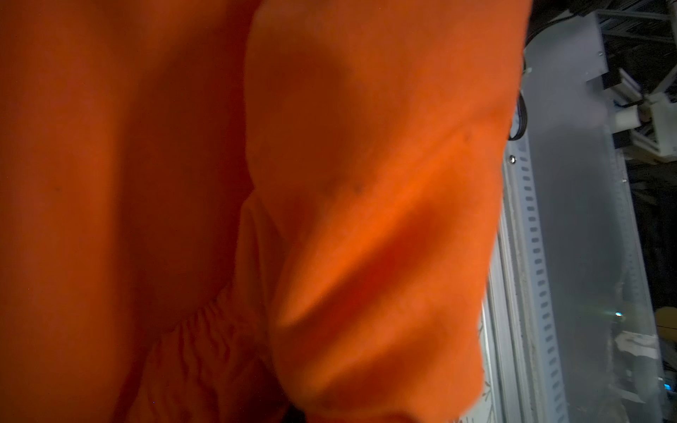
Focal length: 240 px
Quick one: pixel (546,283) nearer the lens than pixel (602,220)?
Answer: Yes.
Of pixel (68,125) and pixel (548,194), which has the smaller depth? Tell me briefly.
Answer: Pixel (68,125) is closer to the camera.
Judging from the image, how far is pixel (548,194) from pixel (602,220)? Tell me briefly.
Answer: Best guess: 20.6 centimeters.
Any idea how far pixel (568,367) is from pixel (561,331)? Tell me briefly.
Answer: 3.9 centimeters or so.
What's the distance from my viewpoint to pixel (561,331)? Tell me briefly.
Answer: Approximately 27.2 centimeters.
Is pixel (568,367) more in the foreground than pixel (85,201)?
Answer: No.
